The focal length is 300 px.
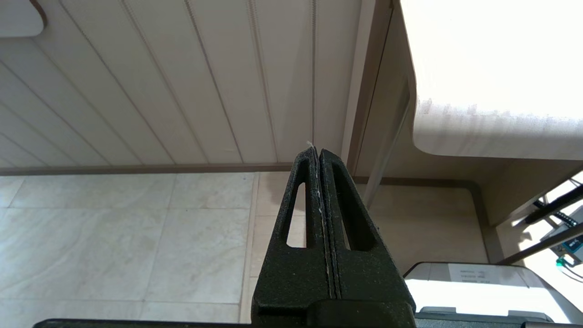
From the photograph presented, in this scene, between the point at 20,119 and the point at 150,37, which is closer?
the point at 150,37

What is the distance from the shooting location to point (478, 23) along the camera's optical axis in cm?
33.2

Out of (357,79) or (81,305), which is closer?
(357,79)

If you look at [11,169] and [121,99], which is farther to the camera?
[11,169]

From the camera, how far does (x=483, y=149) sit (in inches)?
12.09

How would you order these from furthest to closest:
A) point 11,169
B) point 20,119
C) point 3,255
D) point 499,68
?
point 11,169
point 3,255
point 20,119
point 499,68

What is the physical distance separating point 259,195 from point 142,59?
61.0 centimetres

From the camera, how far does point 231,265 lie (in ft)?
3.303

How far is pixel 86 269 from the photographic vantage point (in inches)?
41.30

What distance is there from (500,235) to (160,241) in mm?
1173

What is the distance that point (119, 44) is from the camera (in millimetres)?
680

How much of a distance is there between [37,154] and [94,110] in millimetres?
513

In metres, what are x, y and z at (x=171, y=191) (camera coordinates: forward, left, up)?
(1.163, 0.476, -0.090)

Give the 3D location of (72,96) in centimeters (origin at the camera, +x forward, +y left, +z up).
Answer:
(85.0, 64.1, 21.0)

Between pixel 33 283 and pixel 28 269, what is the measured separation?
60 millimetres

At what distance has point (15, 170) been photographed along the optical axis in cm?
128.8

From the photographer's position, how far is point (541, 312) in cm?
60.0

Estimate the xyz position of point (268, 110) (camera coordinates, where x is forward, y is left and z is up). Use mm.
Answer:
(880, 71, 171)

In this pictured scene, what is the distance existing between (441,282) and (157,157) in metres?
1.045

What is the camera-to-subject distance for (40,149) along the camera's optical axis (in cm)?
114.2

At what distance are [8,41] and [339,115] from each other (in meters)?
0.843

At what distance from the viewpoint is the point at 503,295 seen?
0.623 meters

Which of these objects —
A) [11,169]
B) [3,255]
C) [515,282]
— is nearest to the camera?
[515,282]
